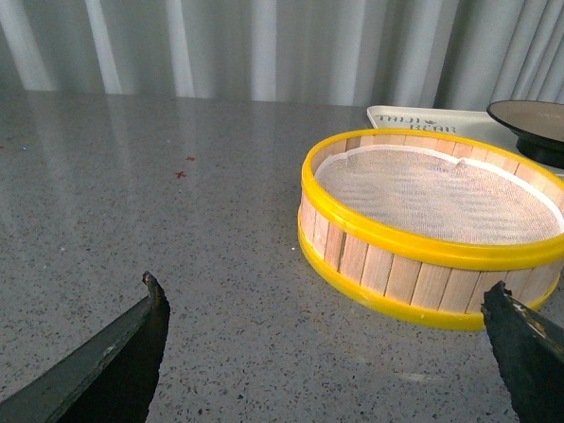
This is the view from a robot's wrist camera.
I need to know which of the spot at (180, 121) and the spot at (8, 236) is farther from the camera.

the spot at (180, 121)

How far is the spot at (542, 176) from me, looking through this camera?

approximately 327 mm

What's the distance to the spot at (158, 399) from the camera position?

approximately 200 mm

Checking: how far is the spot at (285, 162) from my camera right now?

approximately 489 mm

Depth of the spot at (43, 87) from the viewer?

approximately 747 mm

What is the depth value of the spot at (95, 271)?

approximately 291 mm

